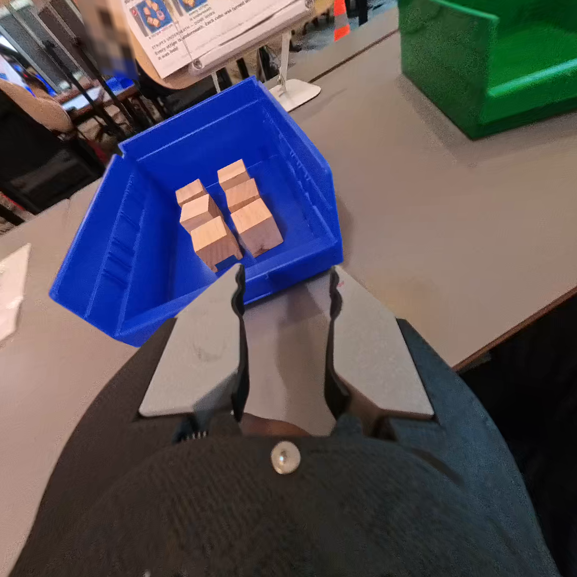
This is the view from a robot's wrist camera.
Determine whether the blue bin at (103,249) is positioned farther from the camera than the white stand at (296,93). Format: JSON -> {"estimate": false}
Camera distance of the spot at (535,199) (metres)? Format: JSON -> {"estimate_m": 0.210}
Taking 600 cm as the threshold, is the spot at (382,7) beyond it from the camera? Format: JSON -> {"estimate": false}
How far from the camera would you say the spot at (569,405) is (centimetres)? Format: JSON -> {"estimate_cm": 26.6}
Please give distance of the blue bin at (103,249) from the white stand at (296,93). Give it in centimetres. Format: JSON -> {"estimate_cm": 50.6}
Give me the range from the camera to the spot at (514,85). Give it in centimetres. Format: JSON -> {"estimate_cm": 22.4}
